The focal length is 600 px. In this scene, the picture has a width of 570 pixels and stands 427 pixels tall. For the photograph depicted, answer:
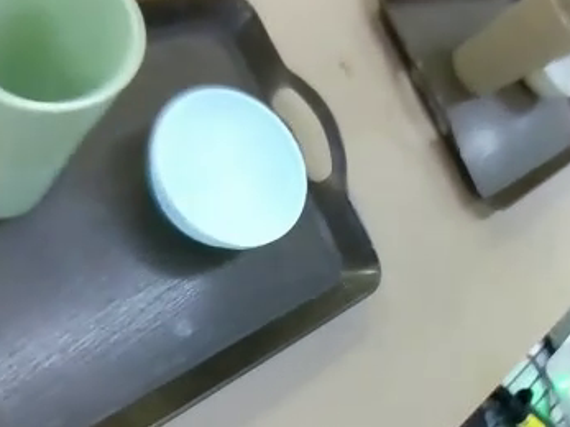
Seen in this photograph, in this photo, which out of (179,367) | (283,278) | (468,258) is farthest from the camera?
(468,258)

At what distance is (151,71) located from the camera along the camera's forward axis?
0.447 meters

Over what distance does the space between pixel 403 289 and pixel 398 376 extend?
0.080 m

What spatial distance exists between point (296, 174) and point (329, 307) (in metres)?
0.106

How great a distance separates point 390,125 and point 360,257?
0.165 meters

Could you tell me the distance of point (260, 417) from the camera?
40.9 cm

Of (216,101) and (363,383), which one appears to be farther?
(363,383)

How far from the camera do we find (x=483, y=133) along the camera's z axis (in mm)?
675

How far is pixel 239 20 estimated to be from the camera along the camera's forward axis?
0.498 m

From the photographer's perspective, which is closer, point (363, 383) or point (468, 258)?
point (363, 383)

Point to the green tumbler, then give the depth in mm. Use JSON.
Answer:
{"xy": [41, 76], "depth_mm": 319}

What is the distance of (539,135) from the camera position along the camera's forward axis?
29.92 inches

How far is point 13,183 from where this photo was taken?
0.293m

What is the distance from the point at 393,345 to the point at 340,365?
0.063 meters

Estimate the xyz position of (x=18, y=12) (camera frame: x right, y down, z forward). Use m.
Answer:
(-0.134, -0.103, 0.270)

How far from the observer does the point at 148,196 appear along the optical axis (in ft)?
1.355

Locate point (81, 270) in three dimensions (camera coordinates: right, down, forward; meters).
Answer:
(-0.131, 0.034, 0.368)

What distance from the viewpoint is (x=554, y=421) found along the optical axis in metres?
0.820
